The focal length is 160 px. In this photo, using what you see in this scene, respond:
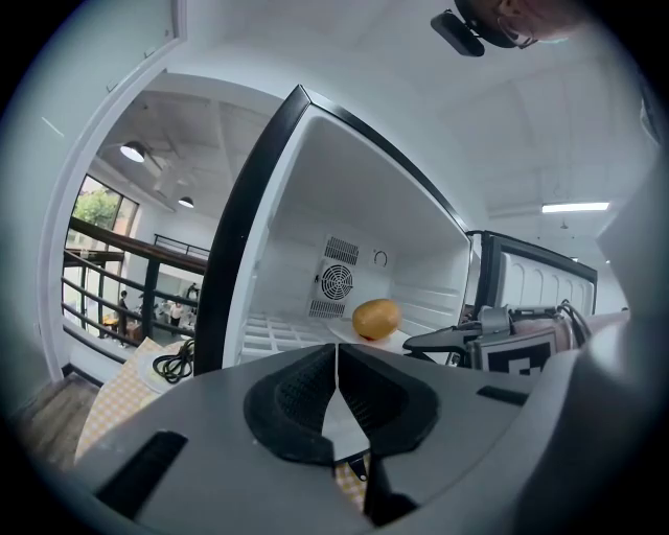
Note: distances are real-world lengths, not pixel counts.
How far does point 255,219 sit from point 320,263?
9.73 inches

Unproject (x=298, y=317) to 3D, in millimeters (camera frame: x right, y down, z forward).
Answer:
(-77, 105, 318)

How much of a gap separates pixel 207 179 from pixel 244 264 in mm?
5213

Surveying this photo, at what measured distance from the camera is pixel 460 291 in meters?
0.276

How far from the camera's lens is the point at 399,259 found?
1.422ft

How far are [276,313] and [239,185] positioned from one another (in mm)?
256

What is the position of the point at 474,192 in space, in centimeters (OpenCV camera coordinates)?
(263.3, -141.9, 226.1)

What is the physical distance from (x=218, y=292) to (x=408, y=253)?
43.0cm

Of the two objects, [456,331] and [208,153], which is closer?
[456,331]

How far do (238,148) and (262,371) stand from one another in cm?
403.7

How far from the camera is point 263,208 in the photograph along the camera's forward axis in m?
0.102

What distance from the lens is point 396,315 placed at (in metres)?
0.242

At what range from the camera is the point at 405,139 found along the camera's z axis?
53.12 inches

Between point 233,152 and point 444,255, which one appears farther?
point 233,152

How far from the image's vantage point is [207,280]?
87 millimetres

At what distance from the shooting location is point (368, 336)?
0.239 m

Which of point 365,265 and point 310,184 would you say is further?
point 365,265

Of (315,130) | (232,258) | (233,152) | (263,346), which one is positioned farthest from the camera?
(233,152)

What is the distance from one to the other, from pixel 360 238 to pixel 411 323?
0.810 feet

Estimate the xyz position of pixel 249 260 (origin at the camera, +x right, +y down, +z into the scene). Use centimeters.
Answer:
(-5.9, -0.4, 10.0)

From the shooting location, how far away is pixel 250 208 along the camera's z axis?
9.7cm

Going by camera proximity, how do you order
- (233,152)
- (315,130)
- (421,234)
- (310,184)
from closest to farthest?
1. (315,130)
2. (310,184)
3. (421,234)
4. (233,152)

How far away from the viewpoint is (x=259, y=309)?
0.287 meters
